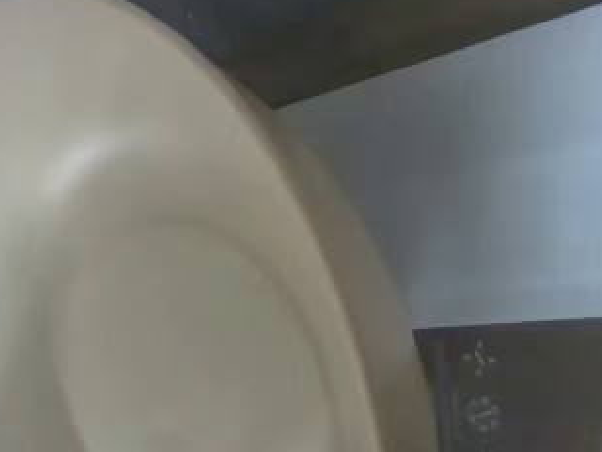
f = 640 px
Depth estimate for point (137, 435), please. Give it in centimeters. 17.0 centimeters
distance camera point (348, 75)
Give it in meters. 0.194 meters
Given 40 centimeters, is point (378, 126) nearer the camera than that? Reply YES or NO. YES
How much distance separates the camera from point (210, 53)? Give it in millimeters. 232 millimeters
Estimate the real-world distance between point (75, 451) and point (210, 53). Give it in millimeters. 136 millimeters
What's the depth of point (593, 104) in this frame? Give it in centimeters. 14.7 centimeters
